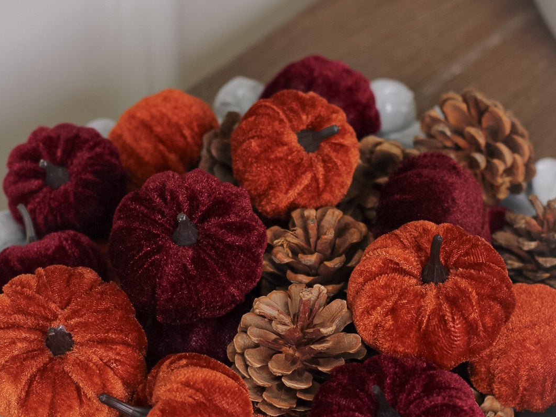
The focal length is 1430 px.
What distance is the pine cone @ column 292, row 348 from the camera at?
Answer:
58.5 cm.
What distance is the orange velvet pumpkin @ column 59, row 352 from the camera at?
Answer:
57.6 cm.
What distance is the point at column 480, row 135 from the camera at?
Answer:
68.1 cm.
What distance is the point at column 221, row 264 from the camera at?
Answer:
57.6 cm.
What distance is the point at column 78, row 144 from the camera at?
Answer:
64.8 cm.
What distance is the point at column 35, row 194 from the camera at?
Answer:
64.6 cm.
